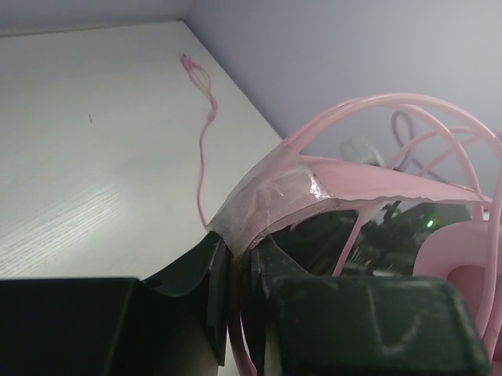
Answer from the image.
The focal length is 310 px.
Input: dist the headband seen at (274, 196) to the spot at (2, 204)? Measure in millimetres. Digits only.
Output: 448
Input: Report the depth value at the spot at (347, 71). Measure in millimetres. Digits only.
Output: 750
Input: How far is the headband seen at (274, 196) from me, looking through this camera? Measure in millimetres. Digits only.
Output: 118
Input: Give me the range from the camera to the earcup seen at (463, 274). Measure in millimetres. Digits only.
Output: 194
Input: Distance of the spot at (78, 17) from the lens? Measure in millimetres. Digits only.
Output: 605
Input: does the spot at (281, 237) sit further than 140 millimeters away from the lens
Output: Yes.
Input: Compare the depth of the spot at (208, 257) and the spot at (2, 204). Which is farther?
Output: spot at (2, 204)
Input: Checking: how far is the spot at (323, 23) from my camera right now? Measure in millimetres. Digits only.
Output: 724
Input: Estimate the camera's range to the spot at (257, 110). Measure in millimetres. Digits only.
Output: 896
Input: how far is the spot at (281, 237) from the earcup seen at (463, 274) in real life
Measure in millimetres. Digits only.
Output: 165
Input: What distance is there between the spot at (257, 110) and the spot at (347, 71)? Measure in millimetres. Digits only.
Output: 270
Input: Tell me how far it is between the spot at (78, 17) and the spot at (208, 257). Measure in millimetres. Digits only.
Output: 712
